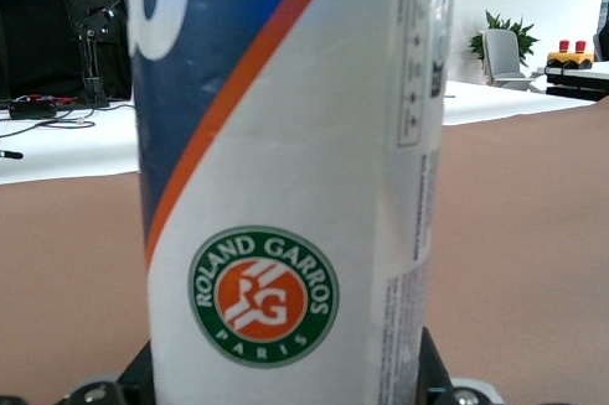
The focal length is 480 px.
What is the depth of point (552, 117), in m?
0.894
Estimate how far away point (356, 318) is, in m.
0.097
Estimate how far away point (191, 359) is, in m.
0.102
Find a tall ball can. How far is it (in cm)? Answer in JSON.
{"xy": [290, 185], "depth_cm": 8.7}
